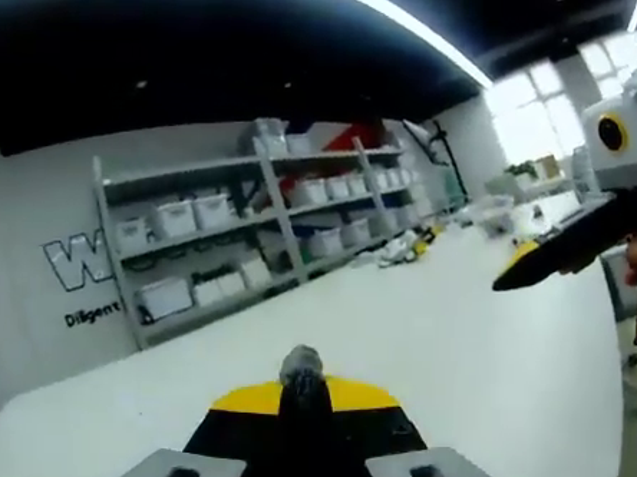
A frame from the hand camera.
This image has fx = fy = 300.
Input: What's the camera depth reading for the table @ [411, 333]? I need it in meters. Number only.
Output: 0.47
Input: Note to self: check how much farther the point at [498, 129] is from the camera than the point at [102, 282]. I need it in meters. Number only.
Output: 2.47
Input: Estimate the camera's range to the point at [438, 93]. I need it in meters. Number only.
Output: 4.73
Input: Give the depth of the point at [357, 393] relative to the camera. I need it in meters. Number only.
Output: 0.09
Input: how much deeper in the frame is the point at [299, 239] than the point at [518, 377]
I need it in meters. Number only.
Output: 3.25
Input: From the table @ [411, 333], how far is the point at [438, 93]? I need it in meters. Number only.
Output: 5.46
